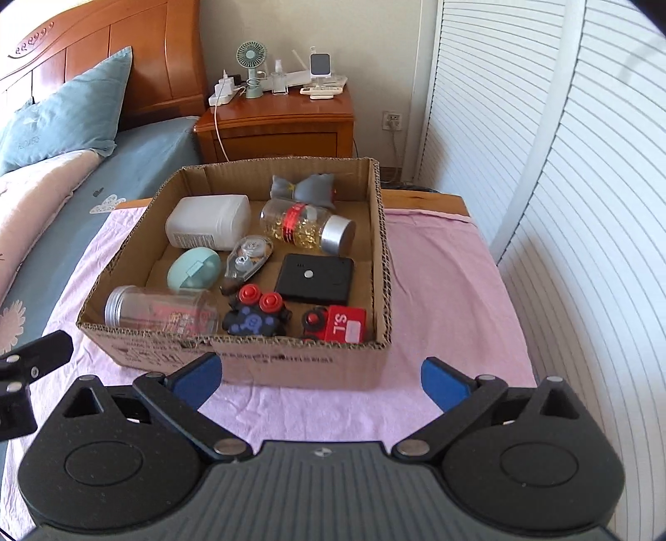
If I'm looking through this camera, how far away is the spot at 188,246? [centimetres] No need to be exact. 31 cm.
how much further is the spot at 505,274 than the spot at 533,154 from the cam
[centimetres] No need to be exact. 16 cm.
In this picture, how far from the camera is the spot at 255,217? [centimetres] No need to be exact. 37 cm.
